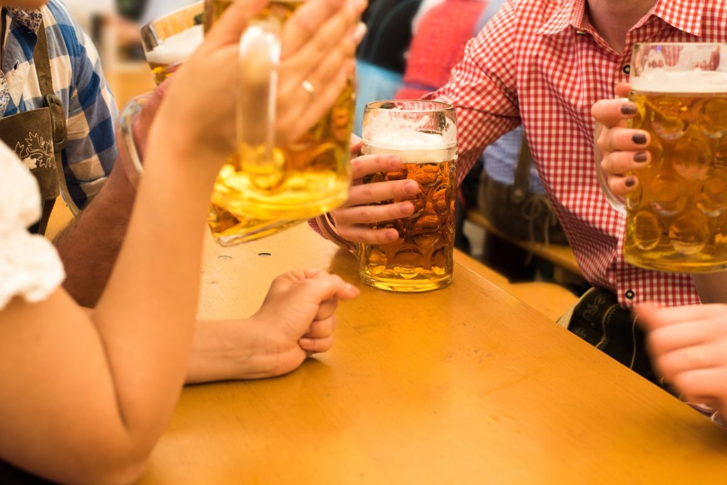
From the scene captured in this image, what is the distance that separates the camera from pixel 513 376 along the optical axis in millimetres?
881

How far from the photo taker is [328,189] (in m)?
0.67

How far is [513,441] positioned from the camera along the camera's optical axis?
0.76 m

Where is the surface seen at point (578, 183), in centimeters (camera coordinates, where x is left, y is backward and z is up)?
(-42, -153, 11)

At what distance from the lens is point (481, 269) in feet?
7.99

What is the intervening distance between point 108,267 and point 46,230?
48 cm

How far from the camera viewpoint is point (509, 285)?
2305mm

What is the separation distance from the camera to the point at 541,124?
155cm

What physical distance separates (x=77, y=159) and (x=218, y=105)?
0.92 meters

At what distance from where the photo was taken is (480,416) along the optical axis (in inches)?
31.4

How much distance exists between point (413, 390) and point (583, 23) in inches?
35.5

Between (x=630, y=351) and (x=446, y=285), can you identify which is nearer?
(x=446, y=285)

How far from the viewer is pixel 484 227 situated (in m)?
2.93

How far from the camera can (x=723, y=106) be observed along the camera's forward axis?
83 centimetres

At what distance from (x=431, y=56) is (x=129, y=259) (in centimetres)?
263

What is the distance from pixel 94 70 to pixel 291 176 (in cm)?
94

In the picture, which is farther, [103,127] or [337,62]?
[103,127]

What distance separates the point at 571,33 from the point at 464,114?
25cm

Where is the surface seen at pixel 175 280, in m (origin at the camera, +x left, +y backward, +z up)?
(0.16, -0.66, -0.03)

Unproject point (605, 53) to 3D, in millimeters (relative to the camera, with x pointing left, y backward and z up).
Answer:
(-452, -1459, 353)

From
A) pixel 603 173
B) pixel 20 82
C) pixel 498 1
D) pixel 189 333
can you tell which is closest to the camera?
pixel 189 333

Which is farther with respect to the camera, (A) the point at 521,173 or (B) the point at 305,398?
(A) the point at 521,173

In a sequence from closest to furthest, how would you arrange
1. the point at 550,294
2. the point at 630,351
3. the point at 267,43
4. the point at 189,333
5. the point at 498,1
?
1. the point at 267,43
2. the point at 189,333
3. the point at 630,351
4. the point at 550,294
5. the point at 498,1
